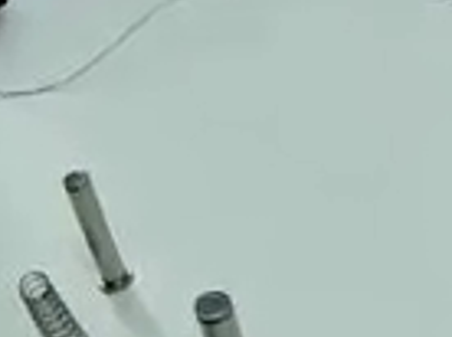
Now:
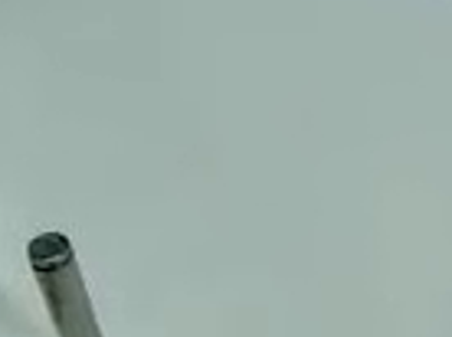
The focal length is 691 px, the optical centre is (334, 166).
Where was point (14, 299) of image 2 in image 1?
[173, 335]
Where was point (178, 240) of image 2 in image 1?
[322, 285]
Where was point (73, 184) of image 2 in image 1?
[227, 232]
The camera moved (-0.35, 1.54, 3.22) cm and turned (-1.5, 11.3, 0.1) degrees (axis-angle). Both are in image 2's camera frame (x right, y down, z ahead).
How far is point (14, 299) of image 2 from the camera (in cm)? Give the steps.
Match in image 1: (173, 335)
Lens distortion: too large to triangulate
Estimated depth ≈ 22.1 cm
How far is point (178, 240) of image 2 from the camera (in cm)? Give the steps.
Match in image 1: (322, 285)
Lens distortion: small
With the camera's turn undone = (322, 285) rotated by (1.5, -11.3, -0.1) degrees = (184, 269)
Shift in y = 269 − 240 = 29 px
Pixels from centre = 269 − 166 = 103 px
Depth = (focal length × move down − pixels from centre × move ahead) ÷ shift = (691 × 1.54 − 103 × 3.22) ÷ 29 = (1064.14 − 331.66) ÷ 29 = 732.48 ÷ 29 = 25.3 cm
